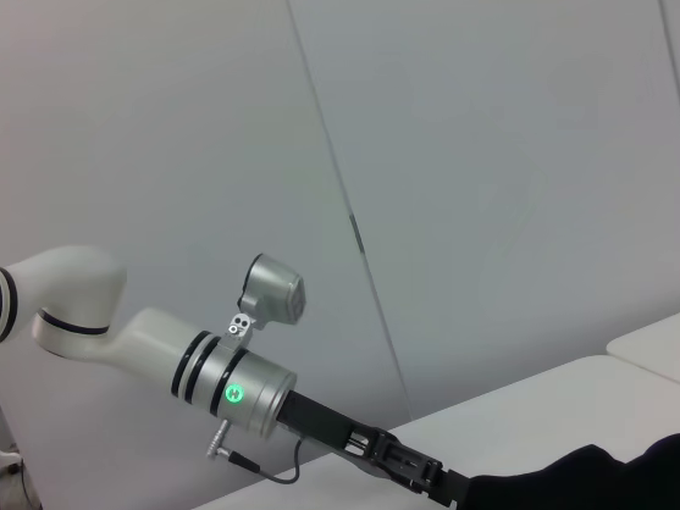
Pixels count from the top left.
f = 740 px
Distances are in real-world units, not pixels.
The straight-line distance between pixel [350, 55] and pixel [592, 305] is 0.405 metres.
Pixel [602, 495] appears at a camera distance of 0.538 metres.
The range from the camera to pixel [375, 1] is 0.777 metres.
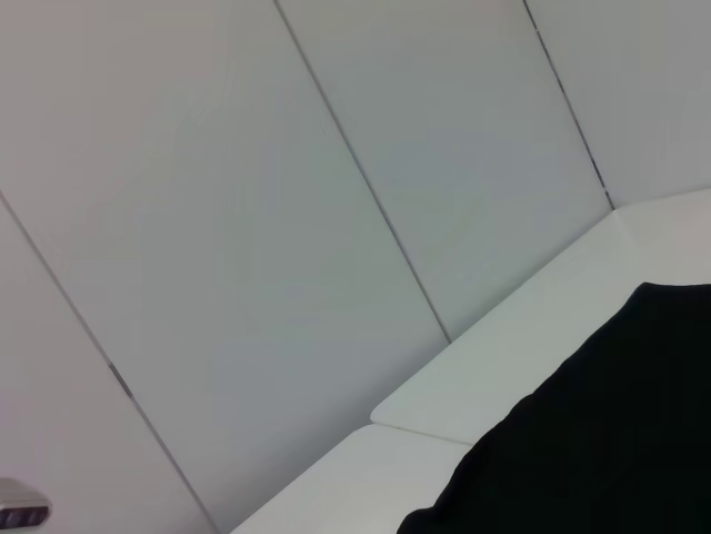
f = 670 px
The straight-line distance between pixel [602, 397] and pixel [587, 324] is 0.174 metres.
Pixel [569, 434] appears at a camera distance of 0.596 metres.
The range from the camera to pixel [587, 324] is 0.782 metres.
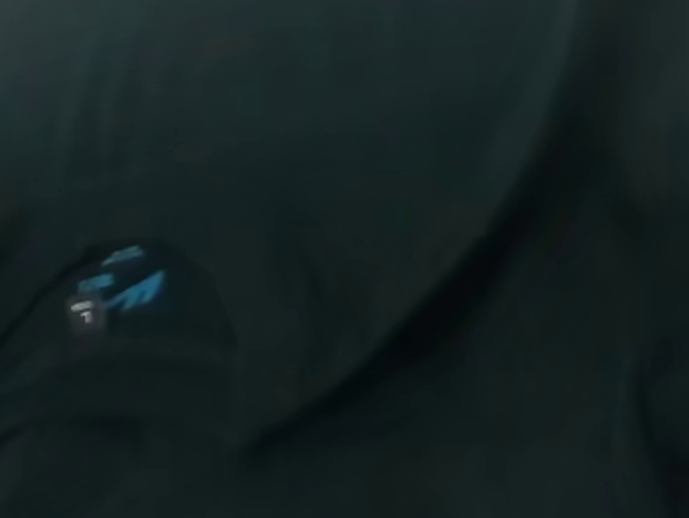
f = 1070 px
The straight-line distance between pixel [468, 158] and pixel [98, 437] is 0.149 metres.
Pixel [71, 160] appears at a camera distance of 0.447 metres.
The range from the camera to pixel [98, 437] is 0.352 metres.
